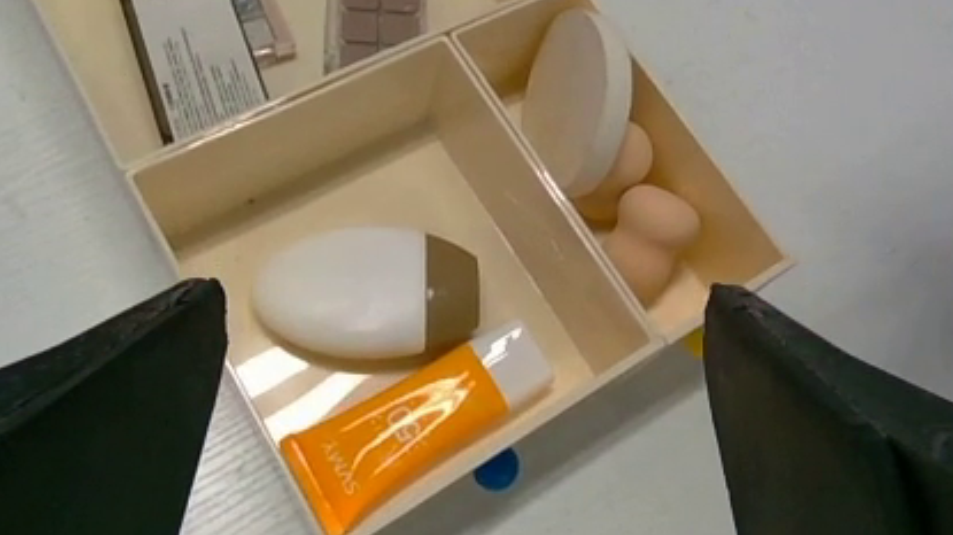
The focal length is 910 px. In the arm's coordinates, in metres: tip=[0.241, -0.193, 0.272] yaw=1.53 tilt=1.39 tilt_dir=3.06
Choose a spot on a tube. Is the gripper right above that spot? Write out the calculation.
Tube: pixel (363, 453)
Going straight down, the gripper lands at: (361, 526)
Gap right in the picture ~ -0.001 m
Gap up in the picture ~ 0.029 m
Picture right, in the arm's axes = (cos(yaw), sin(yaw)) = (cos(1.53), sin(1.53)) = (0.041, 0.999)
Picture up, in the arm's axes = (-sin(yaw), cos(yaw)) = (-0.999, 0.041)
Move = gap right * picture right + gap up * picture up = -0.001 * (0.041, 0.999) + 0.029 * (-0.999, 0.041) = (-0.029, 0.000) m
Goal = tip + move = (0.241, -0.193) + (-0.029, 0.000) = (0.212, -0.193) m
Distance to move = sqrt((-0.029)**2 + 0.000**2) = 0.029 m
Lined up (within 0.02 m)? 0.029 >= 0.02, so no
